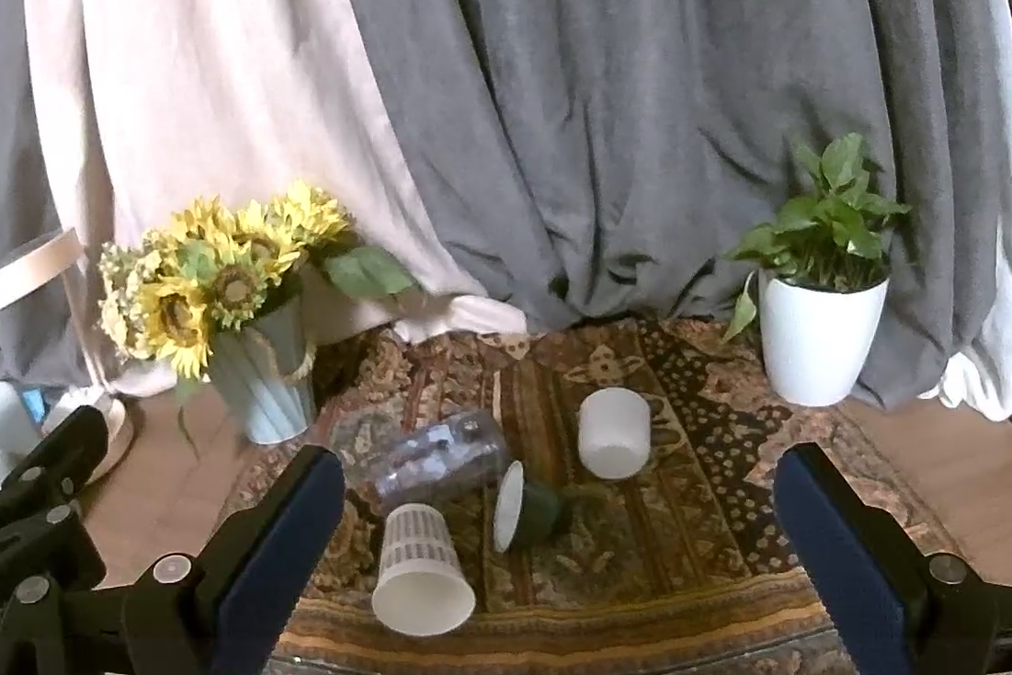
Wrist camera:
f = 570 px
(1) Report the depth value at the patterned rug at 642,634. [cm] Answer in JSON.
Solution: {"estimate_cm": 35.5}
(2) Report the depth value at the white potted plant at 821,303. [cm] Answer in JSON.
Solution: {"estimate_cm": 49.9}
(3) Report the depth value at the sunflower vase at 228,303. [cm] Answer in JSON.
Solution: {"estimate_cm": 44.4}
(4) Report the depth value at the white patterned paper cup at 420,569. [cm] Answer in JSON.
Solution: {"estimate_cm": 34.9}
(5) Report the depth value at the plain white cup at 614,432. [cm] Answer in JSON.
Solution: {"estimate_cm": 49.7}
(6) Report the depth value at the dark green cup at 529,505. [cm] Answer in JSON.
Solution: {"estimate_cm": 41.8}
